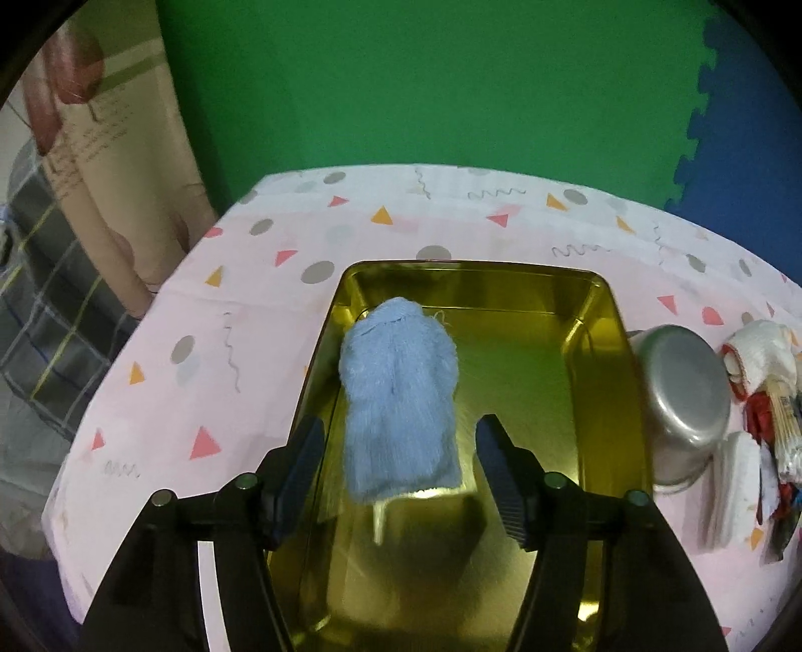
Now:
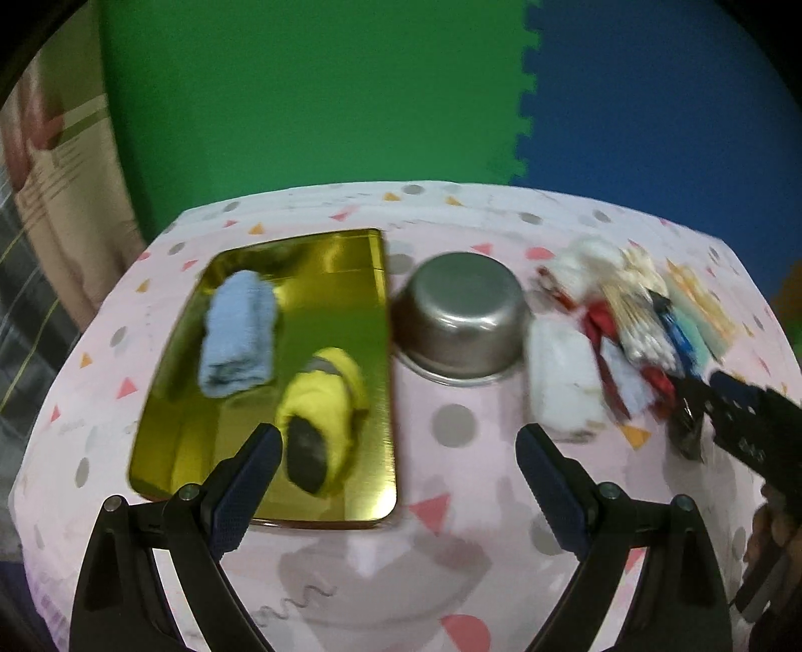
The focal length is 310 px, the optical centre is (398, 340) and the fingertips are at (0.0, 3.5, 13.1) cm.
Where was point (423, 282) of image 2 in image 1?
[661, 370]
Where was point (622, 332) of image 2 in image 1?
[778, 442]
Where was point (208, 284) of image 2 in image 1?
[339, 310]
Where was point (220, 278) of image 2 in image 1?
[356, 302]
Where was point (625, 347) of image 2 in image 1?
[778, 459]
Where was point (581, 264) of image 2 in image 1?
[765, 360]
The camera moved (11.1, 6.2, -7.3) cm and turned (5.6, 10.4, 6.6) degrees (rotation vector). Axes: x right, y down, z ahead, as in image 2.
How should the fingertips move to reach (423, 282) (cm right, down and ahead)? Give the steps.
Match in image 1: (661, 370)
Lens distortion: too large to triangulate
Depth ≈ 23.0 cm
Right of the camera = (x - centre x) · depth / focal length = (423 - 398) · 23.0 / 310 = 1.9 cm
Down from the camera = (y - centre y) · depth / focal length = (282 - 340) · 23.0 / 310 = -4.3 cm
Offset = (right, down, depth) - fingertips = (1.9, -4.3, 23.0) - (0.0, 3.5, 13.1) = (1.9, -7.8, 9.9) cm
Between the fingers? no
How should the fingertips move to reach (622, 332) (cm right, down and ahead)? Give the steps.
Match in image 1: (778, 442)
Lens distortion: too large to triangulate
Depth ≈ 19.5 cm
Right of the camera ≈ 17.4 cm
Down from the camera ≈ -0.6 cm
Offset = (right, down, depth) - fingertips = (17.4, -0.6, 19.5) - (0.0, 3.5, 13.1) = (17.4, -4.1, 6.4) cm
Between the fingers? no
